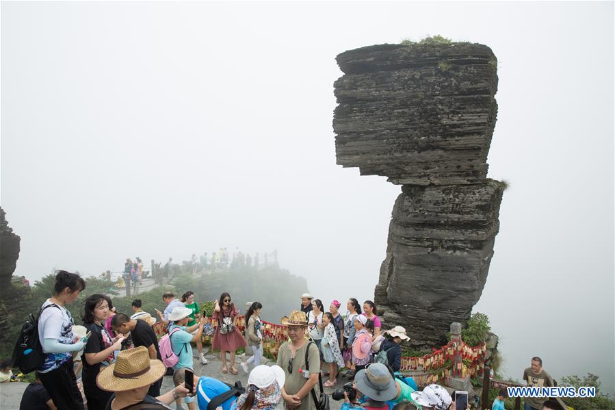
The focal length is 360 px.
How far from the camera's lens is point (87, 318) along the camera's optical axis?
15.8 feet

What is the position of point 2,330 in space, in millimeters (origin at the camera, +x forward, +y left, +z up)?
(16484, 13847, -5713)

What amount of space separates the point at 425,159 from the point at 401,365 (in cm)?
592

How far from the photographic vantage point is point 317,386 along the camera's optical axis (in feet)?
23.6

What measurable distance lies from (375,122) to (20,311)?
736 inches

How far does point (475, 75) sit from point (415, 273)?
6.20 metres

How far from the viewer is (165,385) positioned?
7.99 metres

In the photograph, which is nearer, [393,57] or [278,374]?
[278,374]

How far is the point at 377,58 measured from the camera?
11.2m

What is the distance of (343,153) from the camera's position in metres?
11.9

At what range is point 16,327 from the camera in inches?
675

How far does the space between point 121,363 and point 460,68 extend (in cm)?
1098

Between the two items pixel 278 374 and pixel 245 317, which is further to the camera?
pixel 245 317

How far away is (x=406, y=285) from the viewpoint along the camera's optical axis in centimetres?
1181

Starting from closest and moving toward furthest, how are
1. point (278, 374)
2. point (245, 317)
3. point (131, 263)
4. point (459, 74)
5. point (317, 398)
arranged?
point (278, 374), point (317, 398), point (245, 317), point (459, 74), point (131, 263)

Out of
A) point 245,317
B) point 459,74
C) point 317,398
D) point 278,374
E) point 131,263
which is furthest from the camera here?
point 131,263

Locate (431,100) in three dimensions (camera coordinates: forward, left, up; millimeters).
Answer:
(10852, -3699, 3127)

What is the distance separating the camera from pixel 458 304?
36.8ft

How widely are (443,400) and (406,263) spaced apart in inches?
324

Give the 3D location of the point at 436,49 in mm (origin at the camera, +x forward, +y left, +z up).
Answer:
(10688, -3804, 4569)

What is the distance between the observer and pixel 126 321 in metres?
4.93

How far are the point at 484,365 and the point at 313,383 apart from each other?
25.8 ft

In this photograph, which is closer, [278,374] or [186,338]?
[278,374]
